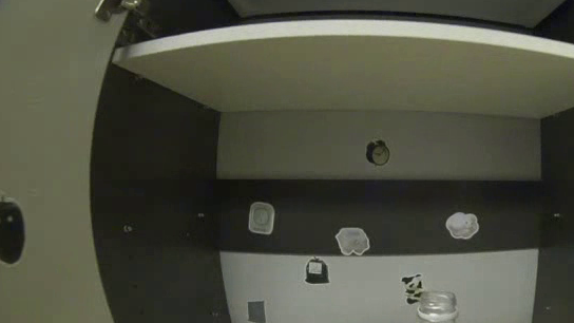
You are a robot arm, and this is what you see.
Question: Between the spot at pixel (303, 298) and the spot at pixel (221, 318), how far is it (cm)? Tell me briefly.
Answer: Roughly 13.5 centimetres.

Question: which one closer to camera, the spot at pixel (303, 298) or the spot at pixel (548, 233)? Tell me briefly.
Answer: The nearer one is the spot at pixel (548, 233).

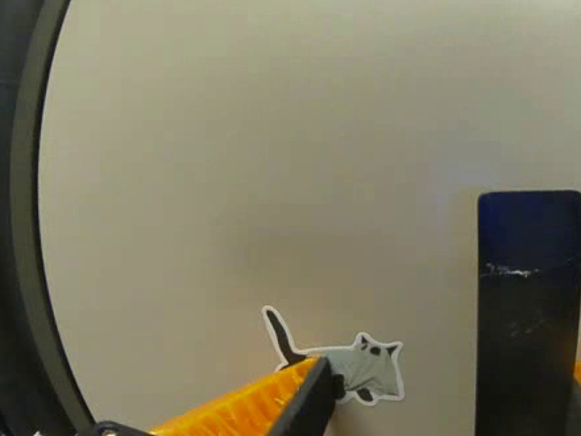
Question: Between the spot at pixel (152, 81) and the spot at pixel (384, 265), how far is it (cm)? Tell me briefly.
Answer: Roughly 11.9 centimetres.

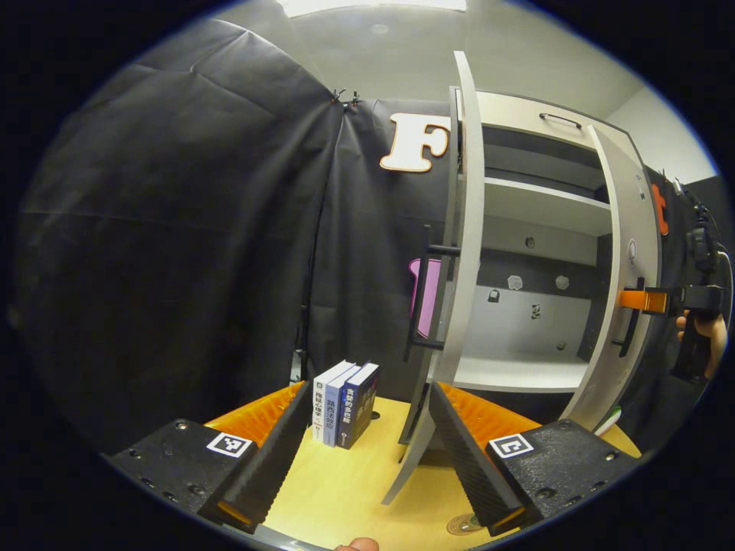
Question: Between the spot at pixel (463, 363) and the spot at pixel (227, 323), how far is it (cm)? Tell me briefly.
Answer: Roughly 56.7 centimetres.

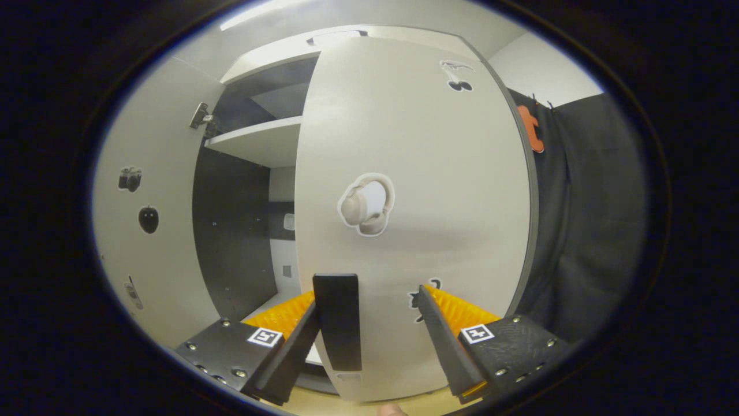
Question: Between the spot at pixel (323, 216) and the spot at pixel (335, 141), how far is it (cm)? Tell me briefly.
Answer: Roughly 6.9 centimetres.

